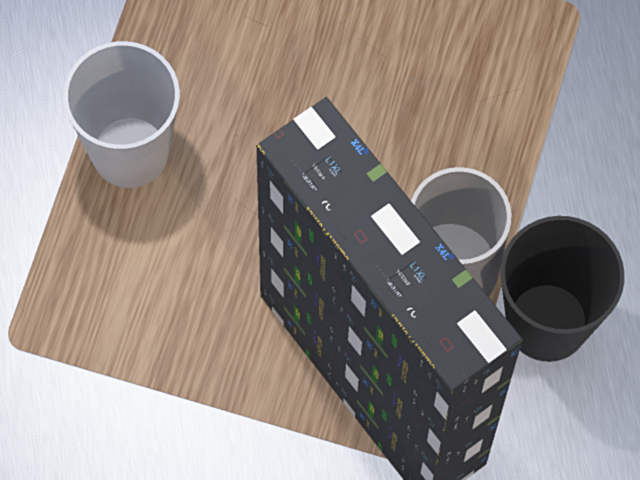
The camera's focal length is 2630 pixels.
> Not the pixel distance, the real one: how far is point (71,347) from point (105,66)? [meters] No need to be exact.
~0.2 meters.
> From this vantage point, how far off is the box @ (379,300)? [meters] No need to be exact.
~1.6 meters.
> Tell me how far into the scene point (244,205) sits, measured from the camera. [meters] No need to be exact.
~1.9 meters.
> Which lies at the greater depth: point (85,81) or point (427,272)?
Point (85,81).
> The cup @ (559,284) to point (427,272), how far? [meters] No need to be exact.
~0.3 meters.
